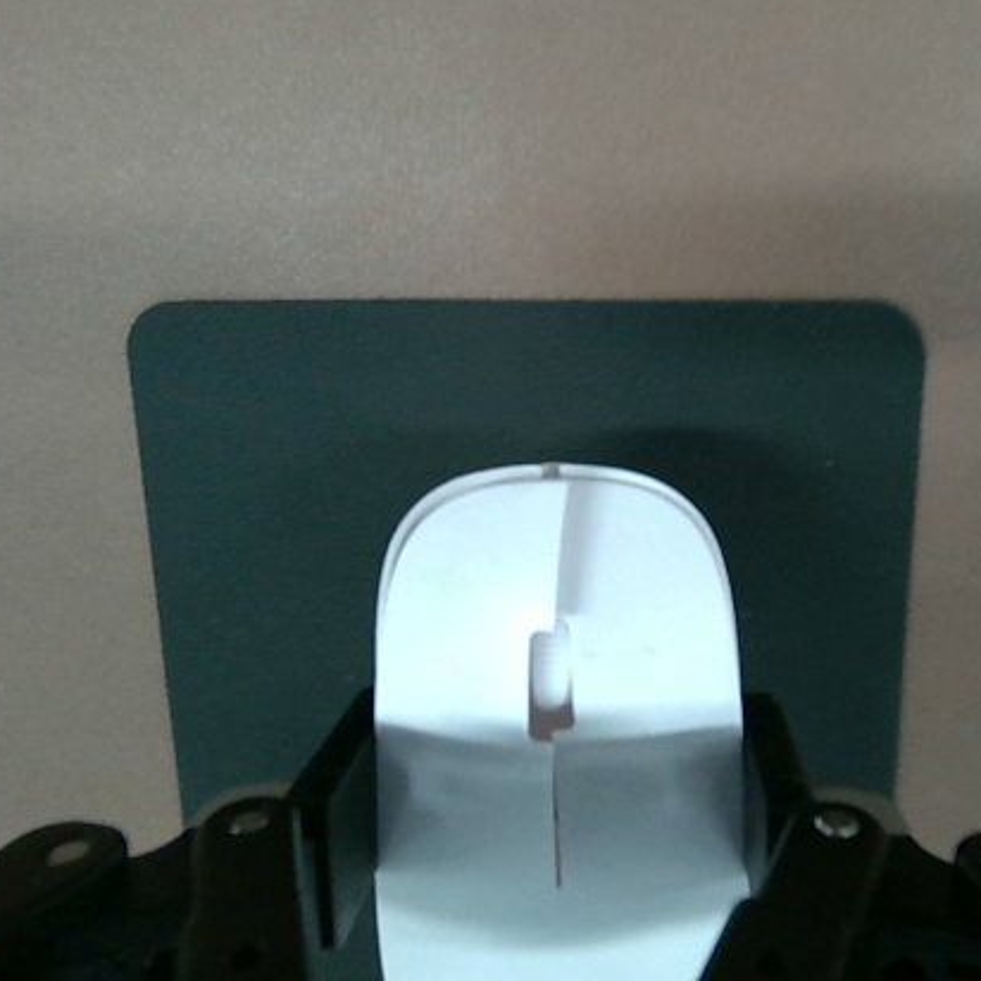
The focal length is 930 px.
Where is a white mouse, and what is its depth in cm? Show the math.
Position in the image: (560, 717)
Edges: (377, 722), (739, 722)
Apparent span = 739 - 377 = 362 px
Physical span ~ 5.5 cm
Distance from the camera = focal length * physical span / apparent span = 930 * 5.5 / 362 = 14.1 cm
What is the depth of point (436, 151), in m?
0.180
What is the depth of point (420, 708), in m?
0.137
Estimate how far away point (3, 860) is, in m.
0.105
